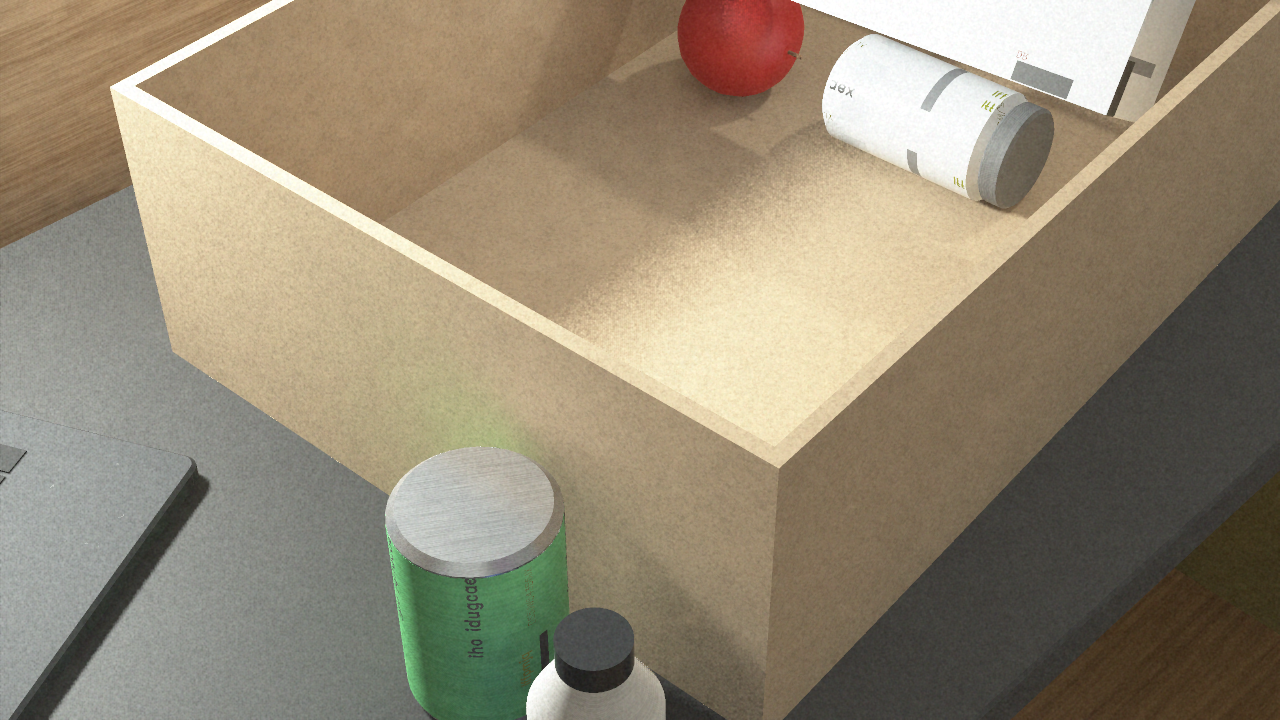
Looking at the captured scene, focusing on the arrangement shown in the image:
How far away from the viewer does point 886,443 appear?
2.480 ft

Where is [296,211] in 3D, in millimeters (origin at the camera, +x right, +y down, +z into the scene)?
(-154, -67, 818)

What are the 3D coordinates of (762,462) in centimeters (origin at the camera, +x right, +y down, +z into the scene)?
(4.6, 3.9, 68.6)

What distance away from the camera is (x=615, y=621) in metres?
0.68

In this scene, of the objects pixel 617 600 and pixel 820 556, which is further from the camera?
pixel 617 600

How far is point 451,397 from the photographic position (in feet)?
2.67

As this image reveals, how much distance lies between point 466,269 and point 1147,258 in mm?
372

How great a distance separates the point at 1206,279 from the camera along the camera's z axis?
1.03 meters

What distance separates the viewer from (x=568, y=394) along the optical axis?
75.0 centimetres

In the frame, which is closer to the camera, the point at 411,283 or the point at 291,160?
the point at 411,283

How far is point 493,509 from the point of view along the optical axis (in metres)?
0.75

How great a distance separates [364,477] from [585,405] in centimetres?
20.8

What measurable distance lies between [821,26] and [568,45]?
0.19m

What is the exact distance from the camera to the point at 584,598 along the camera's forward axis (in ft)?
2.73

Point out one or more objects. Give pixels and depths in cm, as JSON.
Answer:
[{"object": "jar", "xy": [937, 121], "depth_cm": 104.5}]

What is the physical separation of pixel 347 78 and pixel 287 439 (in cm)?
20.2

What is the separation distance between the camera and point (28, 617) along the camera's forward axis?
2.735 ft

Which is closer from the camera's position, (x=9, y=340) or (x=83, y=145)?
(x=9, y=340)
